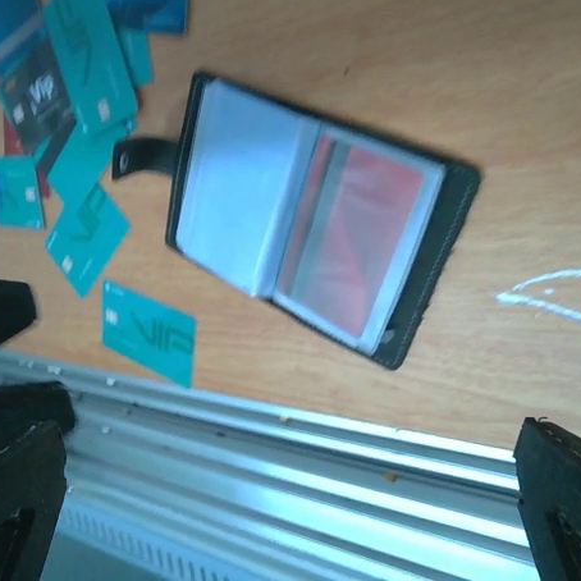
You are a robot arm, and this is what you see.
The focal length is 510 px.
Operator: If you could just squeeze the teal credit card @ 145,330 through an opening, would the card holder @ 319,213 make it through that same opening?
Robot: no
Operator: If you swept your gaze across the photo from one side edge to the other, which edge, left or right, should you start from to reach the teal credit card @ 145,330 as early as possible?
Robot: left
